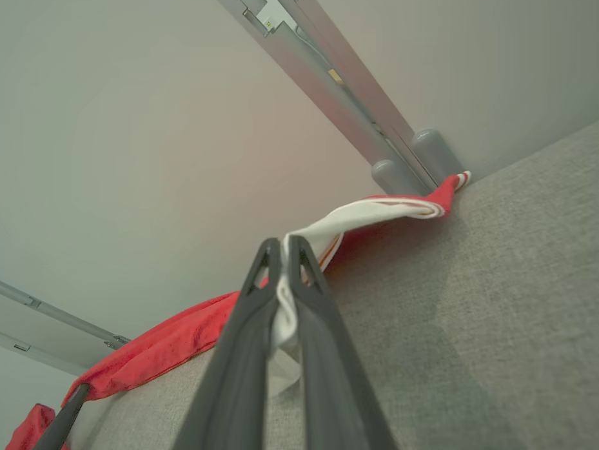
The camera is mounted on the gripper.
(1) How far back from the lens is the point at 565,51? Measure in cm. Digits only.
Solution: 36.4
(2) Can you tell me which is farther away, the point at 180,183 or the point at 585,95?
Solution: point at 180,183
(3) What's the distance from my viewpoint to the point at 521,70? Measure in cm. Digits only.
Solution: 38.4
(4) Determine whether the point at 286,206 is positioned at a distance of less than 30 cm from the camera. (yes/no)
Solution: no
